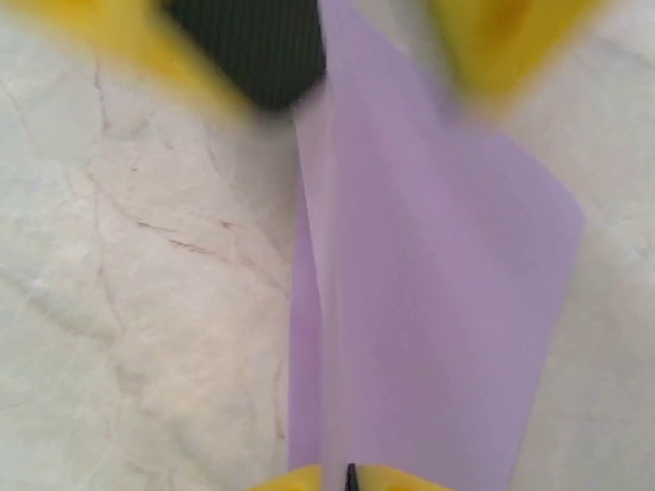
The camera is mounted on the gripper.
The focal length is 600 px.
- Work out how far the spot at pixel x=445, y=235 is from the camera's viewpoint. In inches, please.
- It's 5.9 inches away.
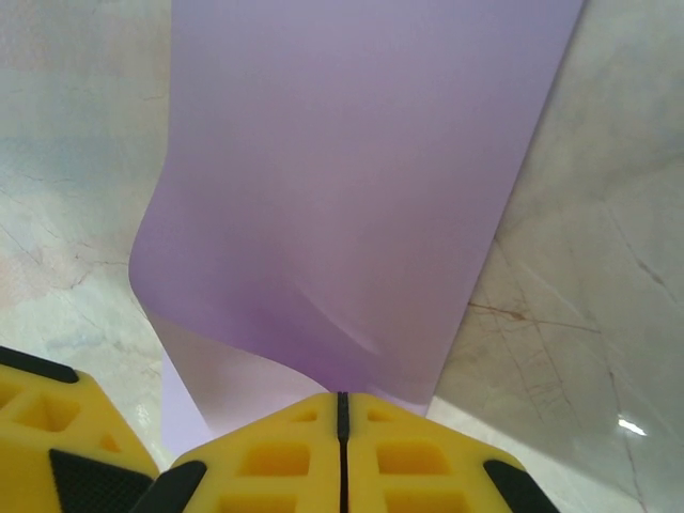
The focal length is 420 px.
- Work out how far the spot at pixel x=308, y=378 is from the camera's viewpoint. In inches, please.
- It's 4.8 inches away.
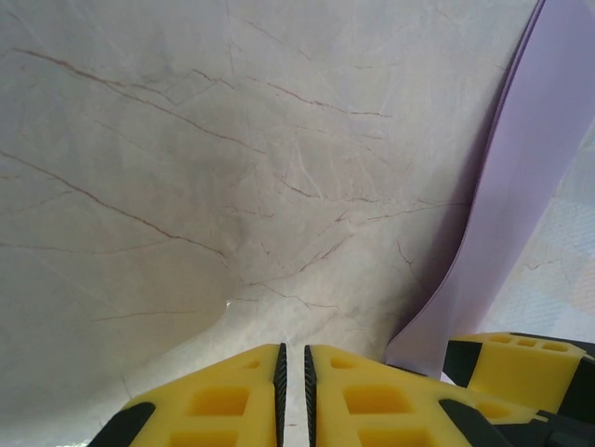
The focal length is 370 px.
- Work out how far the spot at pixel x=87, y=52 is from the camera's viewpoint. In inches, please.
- It's 2.4 inches away.
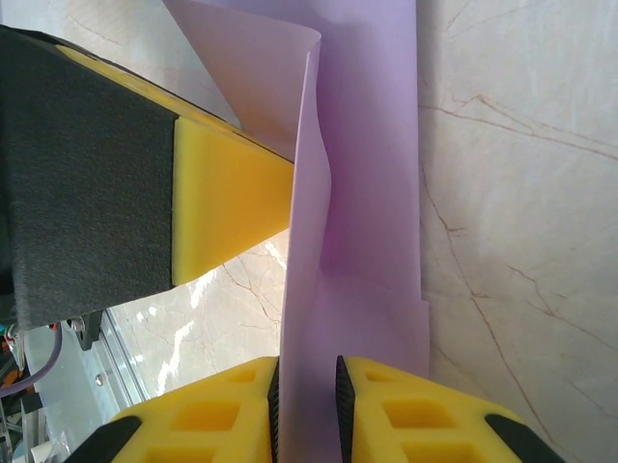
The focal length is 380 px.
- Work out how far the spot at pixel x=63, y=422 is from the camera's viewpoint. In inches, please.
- It's 20.3 inches away.
